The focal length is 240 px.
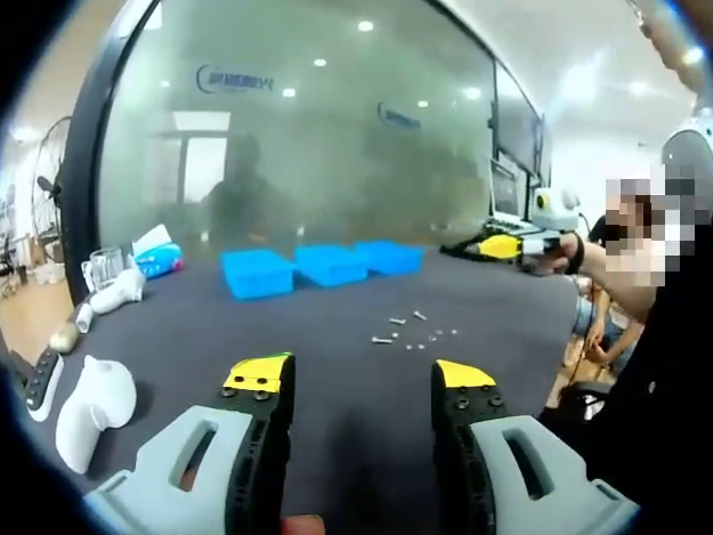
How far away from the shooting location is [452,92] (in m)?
0.97

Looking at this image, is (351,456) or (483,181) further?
(483,181)

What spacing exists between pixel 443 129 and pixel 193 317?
1202 millimetres

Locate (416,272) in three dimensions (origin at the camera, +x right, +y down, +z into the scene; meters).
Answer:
(0.174, 0.013, 0.683)

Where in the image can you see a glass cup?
(105,267)

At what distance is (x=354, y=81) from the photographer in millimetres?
703

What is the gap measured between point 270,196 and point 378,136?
45.9 cm

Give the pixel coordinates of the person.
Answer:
[669, 335]

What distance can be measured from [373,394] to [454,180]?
1108 mm

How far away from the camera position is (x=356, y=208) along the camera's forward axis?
80.4cm

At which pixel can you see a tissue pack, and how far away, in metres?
[161, 259], 0.443 metres

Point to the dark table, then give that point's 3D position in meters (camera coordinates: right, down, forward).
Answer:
[337,370], at (-0.024, 0.122, 0.270)

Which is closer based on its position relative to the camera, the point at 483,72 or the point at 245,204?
the point at 245,204

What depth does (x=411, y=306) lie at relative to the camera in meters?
0.47

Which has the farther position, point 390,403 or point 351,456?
point 390,403

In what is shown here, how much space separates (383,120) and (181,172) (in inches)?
28.57

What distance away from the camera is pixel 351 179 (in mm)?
776

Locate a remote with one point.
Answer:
(38, 378)

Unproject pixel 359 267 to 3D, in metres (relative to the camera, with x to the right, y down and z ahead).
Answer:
(0.007, 0.000, 0.532)

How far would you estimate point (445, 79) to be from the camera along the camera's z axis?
3.054ft

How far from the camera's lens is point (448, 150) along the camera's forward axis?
3.330 ft

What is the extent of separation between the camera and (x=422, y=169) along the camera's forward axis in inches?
37.07
